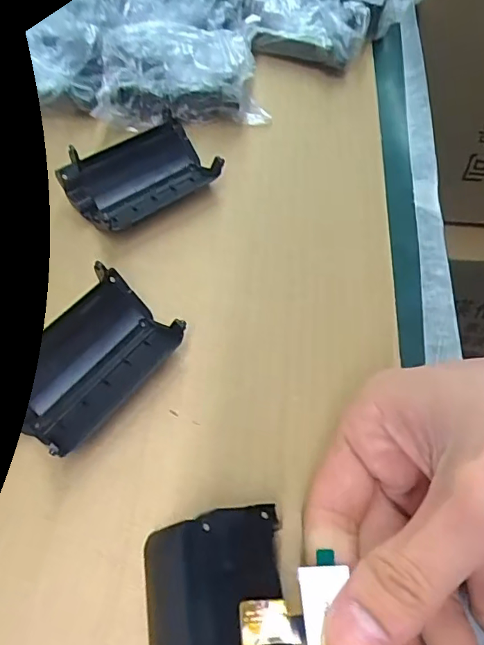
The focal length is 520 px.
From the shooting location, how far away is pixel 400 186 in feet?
0.965

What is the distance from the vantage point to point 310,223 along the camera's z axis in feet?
0.898

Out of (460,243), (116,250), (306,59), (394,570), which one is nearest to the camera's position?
(394,570)

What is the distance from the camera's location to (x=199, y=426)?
0.690ft

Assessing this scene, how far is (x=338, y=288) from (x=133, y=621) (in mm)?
165

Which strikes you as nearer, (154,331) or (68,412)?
(68,412)

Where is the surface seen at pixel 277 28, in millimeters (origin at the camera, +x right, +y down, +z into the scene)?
(23, -188, 331)

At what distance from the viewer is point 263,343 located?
0.769 ft

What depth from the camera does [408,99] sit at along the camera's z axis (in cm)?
32.8

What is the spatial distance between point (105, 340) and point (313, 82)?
0.225m

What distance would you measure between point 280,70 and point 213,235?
14.3 cm

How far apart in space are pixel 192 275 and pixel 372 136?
150mm

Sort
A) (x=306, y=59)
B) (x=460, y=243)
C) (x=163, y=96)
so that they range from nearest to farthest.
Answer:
(x=163, y=96), (x=306, y=59), (x=460, y=243)

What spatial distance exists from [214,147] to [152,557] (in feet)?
0.729

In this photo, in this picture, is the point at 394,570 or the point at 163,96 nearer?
the point at 394,570

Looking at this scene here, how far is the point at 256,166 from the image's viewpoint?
29.2 centimetres

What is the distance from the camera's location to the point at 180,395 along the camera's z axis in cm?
21.7

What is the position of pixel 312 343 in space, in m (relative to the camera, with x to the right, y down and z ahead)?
(0.032, 0.010, 0.236)

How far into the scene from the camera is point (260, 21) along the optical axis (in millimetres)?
330

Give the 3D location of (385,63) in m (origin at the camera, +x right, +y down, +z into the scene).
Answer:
(0.099, -0.178, 0.356)

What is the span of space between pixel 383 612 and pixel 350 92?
11.67 inches

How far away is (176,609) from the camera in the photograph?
163mm
